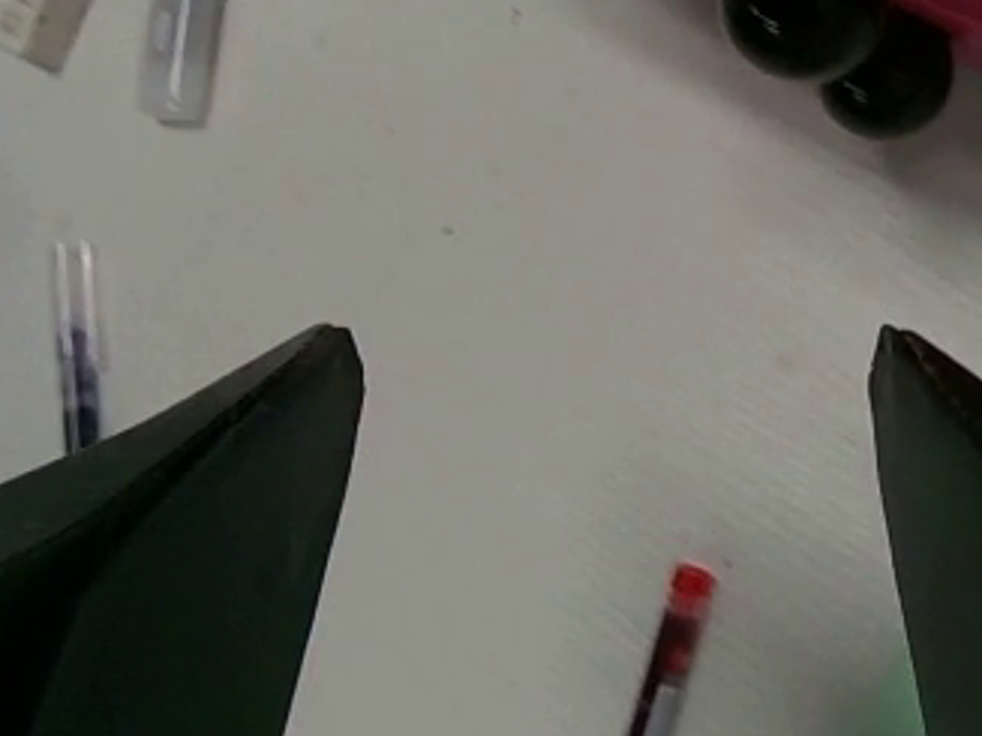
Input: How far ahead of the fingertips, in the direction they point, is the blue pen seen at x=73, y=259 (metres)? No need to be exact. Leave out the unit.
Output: 0.16
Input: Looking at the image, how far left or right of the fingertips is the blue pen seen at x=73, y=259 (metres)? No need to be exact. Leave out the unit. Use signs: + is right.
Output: -0.20
